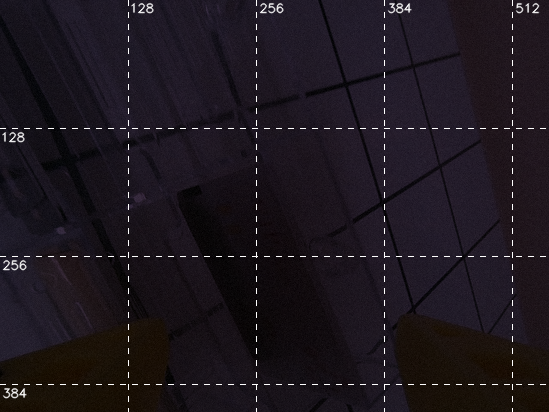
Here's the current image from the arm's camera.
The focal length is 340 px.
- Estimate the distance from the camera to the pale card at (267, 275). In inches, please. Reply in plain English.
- Roughly 4.7 inches.
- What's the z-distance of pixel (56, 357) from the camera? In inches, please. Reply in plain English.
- It's 2.8 inches away.
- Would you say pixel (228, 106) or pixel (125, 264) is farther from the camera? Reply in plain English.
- Pixel (228, 106) is more distant.
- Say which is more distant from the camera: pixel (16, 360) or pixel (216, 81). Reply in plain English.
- The farther one is pixel (216, 81).
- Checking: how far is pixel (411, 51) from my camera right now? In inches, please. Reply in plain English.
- I'd estimate 12.4 inches.
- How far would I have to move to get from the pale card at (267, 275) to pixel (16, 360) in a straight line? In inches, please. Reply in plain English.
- Roughly 2.8 inches.
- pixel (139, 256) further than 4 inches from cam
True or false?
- true
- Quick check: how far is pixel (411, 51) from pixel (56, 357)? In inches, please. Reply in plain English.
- Straight line: 13.8 inches.
